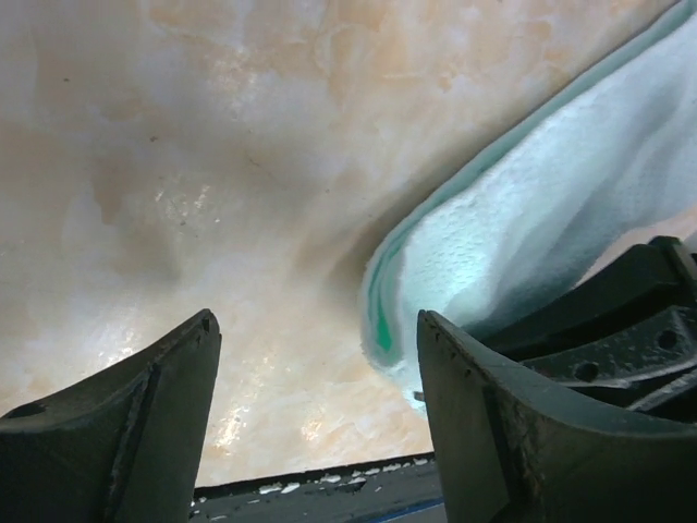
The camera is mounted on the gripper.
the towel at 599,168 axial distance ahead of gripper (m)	0.094
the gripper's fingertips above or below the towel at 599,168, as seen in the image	below
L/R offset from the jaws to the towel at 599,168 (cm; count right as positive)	+13.3
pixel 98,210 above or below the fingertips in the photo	above
